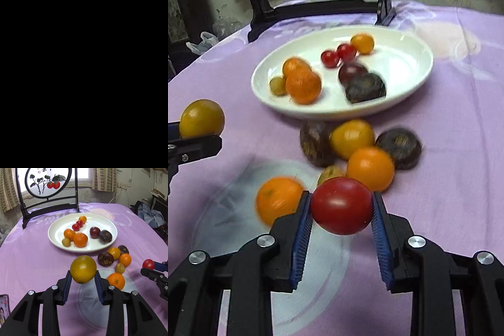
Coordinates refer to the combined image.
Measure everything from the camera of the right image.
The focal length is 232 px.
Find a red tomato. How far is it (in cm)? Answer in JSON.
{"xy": [342, 210], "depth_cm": 10.1}
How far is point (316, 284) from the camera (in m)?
0.15
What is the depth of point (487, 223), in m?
0.15
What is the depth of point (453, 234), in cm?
15.5
